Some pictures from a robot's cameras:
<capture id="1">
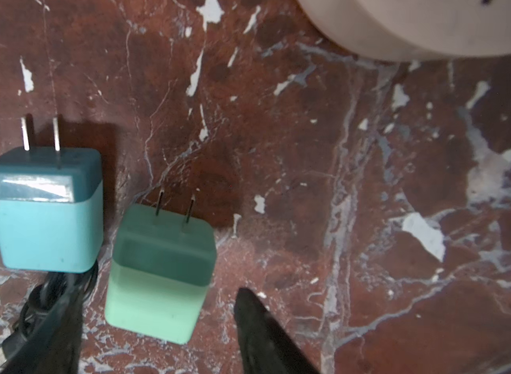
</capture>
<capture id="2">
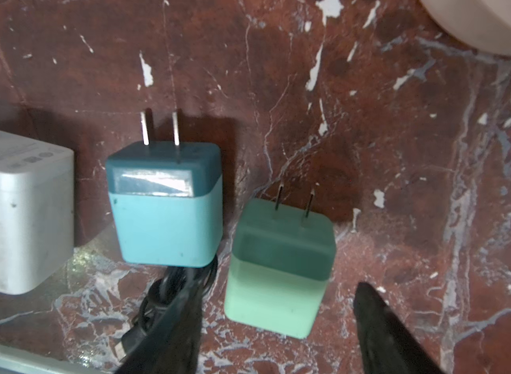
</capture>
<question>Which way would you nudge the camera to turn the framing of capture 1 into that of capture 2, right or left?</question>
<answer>left</answer>
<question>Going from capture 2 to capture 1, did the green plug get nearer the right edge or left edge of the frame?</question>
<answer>left edge</answer>
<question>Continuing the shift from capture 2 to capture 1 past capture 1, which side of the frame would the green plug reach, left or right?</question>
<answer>left</answer>
